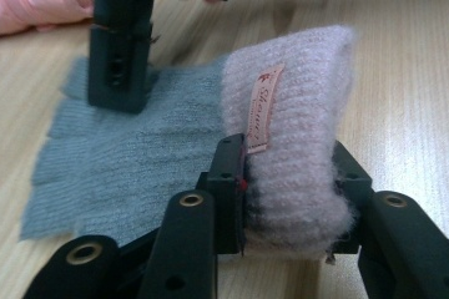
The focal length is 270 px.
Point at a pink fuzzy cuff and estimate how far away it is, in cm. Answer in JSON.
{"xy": [301, 217], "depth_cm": 7.6}
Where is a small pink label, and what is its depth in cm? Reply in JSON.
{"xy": [266, 84], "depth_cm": 9.6}
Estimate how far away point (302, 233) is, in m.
0.08
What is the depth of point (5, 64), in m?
0.21
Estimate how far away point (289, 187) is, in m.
0.08
